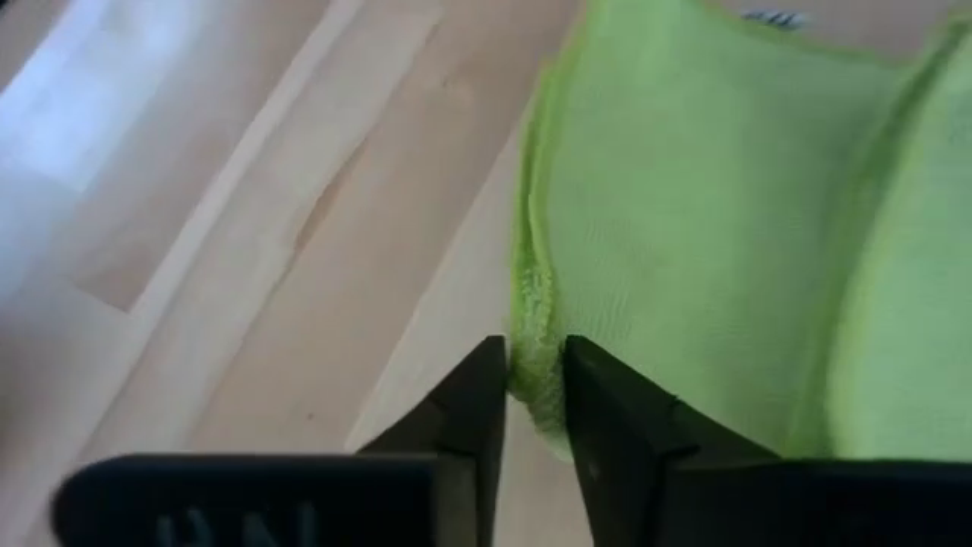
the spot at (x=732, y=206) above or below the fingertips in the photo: above
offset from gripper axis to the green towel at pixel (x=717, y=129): right by 5.8 centimeters, up by 4.7 centimeters
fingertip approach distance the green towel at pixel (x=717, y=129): 5.8 centimeters
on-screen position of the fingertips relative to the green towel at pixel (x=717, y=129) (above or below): below
